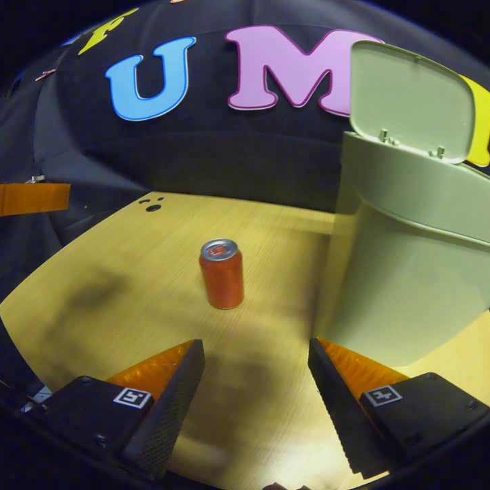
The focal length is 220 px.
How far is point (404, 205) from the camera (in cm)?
10.1
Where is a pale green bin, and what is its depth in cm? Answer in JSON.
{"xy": [437, 235], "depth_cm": 10.2}
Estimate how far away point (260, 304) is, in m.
0.354
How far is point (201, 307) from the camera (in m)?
0.348
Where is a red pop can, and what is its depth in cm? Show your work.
Pixel: (219, 252)
Edges: (202, 274), (241, 273)
Apparent size = √((241 − 202)² + (274 − 273)²) = 39 px
Actual size ≈ 5.5 cm
Depth = focal length × actual size / apparent size = 220 × 5.5 / 39 = 31.0 cm
